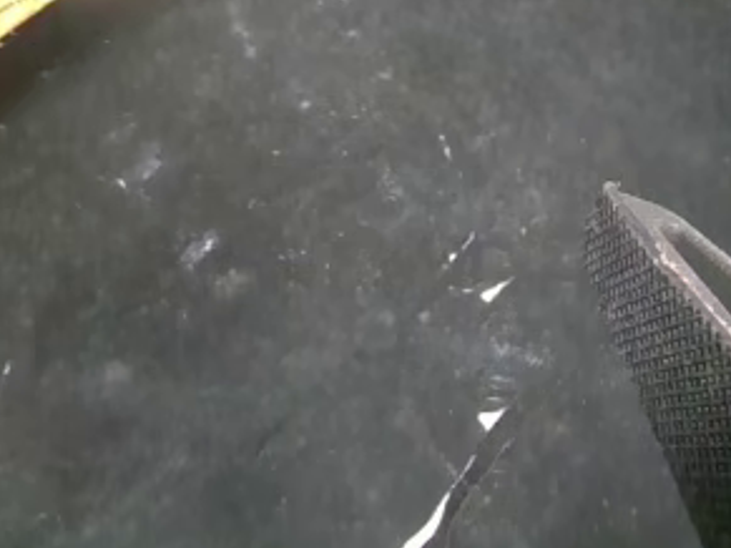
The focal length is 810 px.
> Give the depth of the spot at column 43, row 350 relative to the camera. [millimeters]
245
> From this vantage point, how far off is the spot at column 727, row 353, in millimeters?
96
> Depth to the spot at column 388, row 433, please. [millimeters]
276
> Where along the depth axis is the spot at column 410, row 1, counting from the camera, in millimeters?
337
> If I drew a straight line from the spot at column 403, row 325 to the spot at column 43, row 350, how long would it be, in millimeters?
123
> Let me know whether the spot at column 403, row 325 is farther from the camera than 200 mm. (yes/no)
Yes
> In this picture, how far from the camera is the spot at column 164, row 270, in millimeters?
267
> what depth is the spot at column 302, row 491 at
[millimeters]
260
